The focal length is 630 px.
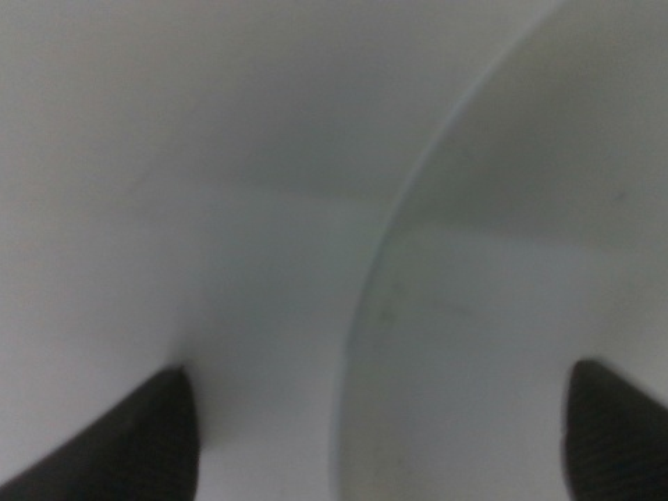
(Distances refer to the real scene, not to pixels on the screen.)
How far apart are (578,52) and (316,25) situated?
0.048 meters

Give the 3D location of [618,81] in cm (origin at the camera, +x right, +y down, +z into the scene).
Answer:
(5.3, -3.2, 11.7)

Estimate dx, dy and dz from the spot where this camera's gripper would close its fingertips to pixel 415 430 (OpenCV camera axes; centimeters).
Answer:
(0.8, 0.6, 0.9)

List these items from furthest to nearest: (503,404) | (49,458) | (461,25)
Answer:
(503,404) > (461,25) > (49,458)

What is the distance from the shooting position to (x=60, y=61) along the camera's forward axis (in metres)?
0.101

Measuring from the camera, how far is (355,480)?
0.128 meters

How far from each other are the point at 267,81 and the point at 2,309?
0.059 metres

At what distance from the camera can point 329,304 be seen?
11.8 cm

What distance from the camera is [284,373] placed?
0.120 metres

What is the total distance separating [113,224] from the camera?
0.356ft

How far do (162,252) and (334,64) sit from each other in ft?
0.145

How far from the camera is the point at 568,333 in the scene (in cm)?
12.9

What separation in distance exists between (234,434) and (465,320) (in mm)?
50

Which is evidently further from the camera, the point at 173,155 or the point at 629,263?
the point at 629,263

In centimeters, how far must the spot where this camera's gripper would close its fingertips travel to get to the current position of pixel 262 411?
2.2

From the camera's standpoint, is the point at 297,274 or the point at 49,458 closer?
the point at 49,458

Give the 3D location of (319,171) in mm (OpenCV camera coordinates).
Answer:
(-3, -14, 112)

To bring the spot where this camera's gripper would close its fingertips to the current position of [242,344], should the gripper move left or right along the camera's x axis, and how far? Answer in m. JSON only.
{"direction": "left", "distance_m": 0.025}

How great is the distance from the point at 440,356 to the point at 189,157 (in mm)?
61

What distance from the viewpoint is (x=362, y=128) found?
11.1cm

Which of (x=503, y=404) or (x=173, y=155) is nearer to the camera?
(x=173, y=155)

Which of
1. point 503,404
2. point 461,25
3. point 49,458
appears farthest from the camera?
point 503,404

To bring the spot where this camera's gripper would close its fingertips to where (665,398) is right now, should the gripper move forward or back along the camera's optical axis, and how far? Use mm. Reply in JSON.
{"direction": "forward", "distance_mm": 18}

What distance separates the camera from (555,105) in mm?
116

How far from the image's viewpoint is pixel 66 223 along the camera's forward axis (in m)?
0.107

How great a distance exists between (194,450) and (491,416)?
2.36 inches

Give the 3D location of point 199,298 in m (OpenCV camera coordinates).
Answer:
(-0.024, 0.009, 0.114)
